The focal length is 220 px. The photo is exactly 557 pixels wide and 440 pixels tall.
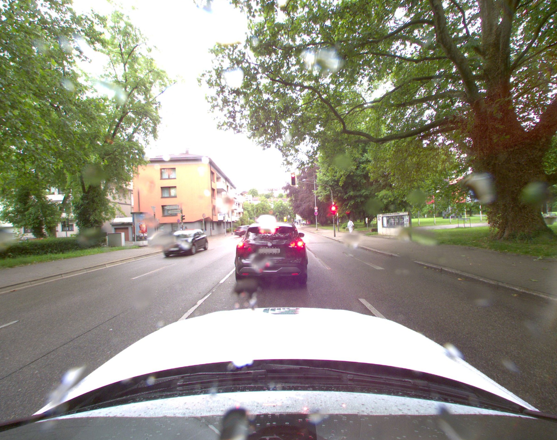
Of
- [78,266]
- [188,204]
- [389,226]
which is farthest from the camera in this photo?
[188,204]

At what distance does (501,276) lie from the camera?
5.41m

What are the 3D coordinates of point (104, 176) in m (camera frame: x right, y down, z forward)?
(-13.86, -3.39, 17.89)

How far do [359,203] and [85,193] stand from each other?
30731 millimetres

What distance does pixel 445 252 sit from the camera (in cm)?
907

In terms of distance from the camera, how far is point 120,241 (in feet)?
61.2

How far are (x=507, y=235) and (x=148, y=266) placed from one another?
15.4 meters

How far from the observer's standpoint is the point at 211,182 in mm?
35761

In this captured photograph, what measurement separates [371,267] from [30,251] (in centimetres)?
1842

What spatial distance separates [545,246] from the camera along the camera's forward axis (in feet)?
25.3

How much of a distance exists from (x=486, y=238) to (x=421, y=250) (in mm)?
3081

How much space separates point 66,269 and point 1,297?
2941mm

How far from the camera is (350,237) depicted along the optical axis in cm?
2045

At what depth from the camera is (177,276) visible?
23.6ft

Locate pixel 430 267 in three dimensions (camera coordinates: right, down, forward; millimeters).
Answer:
(5023, 1573, 7440)

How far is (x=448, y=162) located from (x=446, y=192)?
14.9 feet

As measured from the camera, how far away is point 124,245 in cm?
1904

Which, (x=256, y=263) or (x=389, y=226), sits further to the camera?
(x=389, y=226)

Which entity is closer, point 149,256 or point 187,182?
point 149,256

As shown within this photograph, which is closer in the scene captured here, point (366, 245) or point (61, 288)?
point (61, 288)

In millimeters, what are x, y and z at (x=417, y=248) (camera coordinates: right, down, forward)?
(6607, 1334, 10708)

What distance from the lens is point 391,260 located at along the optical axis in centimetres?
906

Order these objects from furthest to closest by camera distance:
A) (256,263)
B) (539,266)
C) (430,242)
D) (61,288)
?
(430,242) > (61,288) > (539,266) > (256,263)
